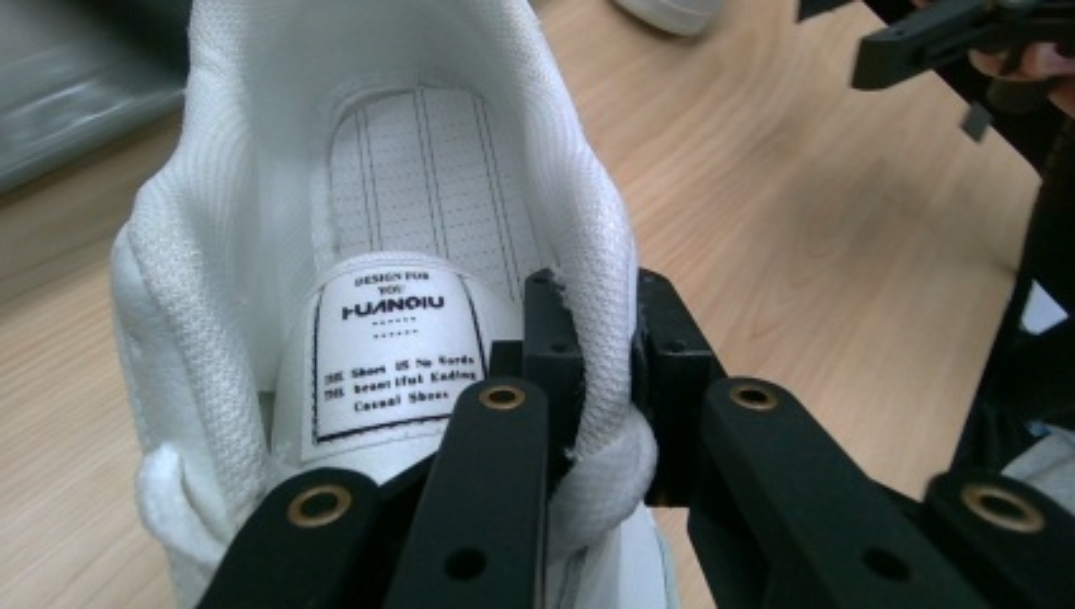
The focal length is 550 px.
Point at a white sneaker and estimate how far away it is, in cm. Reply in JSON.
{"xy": [381, 178], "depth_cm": 16.3}
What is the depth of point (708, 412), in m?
0.072
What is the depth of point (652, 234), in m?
0.283
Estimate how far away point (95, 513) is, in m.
0.165
